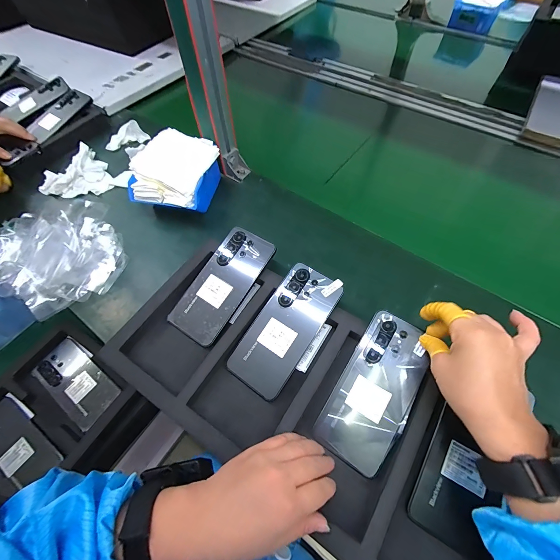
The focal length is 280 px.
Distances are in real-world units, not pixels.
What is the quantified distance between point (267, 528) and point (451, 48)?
1392 mm

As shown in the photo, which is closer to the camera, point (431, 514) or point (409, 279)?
point (431, 514)

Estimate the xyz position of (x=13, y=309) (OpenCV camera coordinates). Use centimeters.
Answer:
(-69.7, 7.6, 72.1)

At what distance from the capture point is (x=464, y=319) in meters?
0.26

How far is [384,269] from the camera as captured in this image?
0.43m

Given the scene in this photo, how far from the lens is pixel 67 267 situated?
17.24 inches

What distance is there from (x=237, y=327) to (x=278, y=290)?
0.07 m

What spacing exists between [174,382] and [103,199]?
1.373 ft

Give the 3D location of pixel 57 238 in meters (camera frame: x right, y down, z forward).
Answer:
(-0.346, -0.065, 0.430)

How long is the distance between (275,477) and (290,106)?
2.35 metres

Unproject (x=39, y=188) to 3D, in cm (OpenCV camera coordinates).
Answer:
(-47.6, -18.1, 54.7)

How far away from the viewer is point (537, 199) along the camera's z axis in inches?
78.41

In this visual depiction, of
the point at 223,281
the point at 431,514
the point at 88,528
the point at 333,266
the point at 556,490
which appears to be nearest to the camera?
the point at 556,490

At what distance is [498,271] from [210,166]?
2433 mm

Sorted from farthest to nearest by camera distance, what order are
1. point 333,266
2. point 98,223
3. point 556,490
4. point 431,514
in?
1. point 98,223
2. point 333,266
3. point 431,514
4. point 556,490

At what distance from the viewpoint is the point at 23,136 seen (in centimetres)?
57.4

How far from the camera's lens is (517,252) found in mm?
2034

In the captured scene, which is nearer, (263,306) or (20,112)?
(263,306)

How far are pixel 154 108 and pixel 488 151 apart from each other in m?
2.46

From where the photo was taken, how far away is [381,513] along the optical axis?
0.26 meters

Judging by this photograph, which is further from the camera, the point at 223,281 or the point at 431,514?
the point at 223,281

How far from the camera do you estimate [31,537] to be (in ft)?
0.69

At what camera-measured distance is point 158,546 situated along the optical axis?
0.21m
